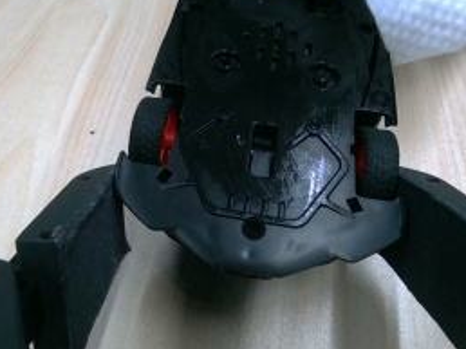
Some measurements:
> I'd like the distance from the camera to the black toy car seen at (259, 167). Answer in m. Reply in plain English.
From where the picture was taken, the black toy car seen at (259, 167) is about 0.082 meters away.
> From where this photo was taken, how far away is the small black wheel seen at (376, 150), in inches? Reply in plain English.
From the viewpoint of this photo, the small black wheel seen at (376, 150) is 3.2 inches away.
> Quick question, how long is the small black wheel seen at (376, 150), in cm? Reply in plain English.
The true length of the small black wheel seen at (376, 150), not its pixel size, is 1.5 centimeters.
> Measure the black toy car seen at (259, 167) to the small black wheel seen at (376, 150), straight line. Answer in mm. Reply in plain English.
As the crow flies, the black toy car seen at (259, 167) to the small black wheel seen at (376, 150) is 25 millimeters.
